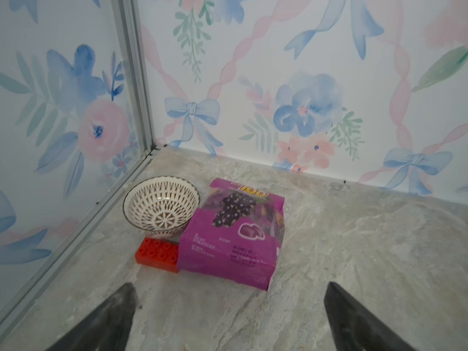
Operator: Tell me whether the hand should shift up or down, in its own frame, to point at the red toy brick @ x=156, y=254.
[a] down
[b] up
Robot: [a]
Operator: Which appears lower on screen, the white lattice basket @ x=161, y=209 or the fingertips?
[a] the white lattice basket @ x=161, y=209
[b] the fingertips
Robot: [b]
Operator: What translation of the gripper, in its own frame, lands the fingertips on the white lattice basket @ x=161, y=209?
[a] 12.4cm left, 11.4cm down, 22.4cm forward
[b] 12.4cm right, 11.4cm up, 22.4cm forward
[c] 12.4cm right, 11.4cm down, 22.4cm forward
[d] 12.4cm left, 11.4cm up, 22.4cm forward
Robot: [a]
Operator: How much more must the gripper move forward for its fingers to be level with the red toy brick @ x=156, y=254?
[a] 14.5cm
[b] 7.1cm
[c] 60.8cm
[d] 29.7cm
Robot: [a]
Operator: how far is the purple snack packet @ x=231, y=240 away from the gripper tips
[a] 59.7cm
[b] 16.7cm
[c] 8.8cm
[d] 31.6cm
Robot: [b]
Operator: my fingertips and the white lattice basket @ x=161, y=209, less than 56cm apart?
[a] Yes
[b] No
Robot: [a]
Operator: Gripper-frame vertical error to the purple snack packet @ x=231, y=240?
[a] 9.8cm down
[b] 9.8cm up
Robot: [a]
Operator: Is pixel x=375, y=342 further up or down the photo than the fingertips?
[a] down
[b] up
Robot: [a]
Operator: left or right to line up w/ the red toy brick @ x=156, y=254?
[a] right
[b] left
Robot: [b]
